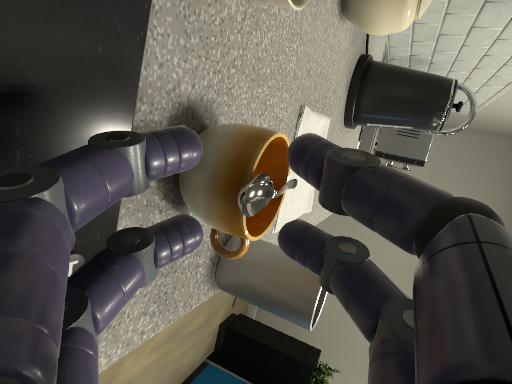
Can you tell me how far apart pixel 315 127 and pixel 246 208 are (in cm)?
39.6

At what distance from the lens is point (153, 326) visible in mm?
281

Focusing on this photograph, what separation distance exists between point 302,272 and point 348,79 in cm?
54.6

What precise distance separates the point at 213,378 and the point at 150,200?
2835mm

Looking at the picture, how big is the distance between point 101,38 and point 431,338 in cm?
16.4

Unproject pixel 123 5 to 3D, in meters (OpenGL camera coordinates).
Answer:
(-0.062, 0.087, -0.153)

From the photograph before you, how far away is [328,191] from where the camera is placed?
11.8 cm

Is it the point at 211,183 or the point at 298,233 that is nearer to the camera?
the point at 298,233

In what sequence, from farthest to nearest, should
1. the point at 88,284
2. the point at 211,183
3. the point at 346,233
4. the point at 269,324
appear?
1. the point at 269,324
2. the point at 346,233
3. the point at 211,183
4. the point at 88,284

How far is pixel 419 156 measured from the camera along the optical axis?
171.2cm

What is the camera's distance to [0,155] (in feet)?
0.402

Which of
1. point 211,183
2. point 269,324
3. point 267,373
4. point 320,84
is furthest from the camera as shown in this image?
point 269,324

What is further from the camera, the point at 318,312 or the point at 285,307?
the point at 318,312

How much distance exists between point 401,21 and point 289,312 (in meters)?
0.454

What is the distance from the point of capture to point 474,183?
265.8 centimetres

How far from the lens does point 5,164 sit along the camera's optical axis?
12.5cm

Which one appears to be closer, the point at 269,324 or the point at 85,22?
the point at 85,22

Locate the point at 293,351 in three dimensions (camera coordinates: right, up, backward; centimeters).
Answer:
(31.4, -133.4, -273.7)

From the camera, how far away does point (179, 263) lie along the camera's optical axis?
292 mm

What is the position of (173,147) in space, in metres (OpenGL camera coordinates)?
(-0.032, 0.017, -0.127)

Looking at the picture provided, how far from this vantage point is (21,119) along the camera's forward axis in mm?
126

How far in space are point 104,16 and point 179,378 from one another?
2812 millimetres

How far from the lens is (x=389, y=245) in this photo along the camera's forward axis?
294.7 cm
